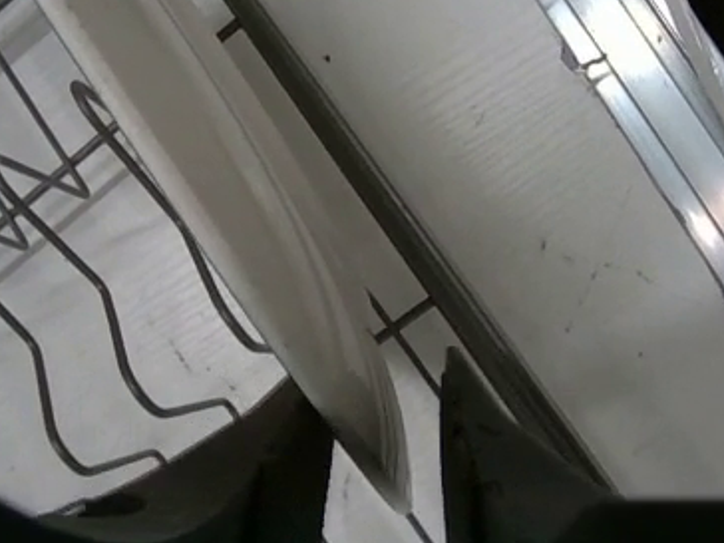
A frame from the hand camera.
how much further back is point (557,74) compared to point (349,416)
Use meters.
0.129 metres
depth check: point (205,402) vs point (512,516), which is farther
point (205,402)
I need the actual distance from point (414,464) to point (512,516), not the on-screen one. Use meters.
0.200 metres
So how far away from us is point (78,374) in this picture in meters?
0.296 metres
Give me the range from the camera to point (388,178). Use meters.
0.264 metres
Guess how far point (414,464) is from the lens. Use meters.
0.266 metres
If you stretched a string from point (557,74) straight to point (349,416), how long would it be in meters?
0.168 metres
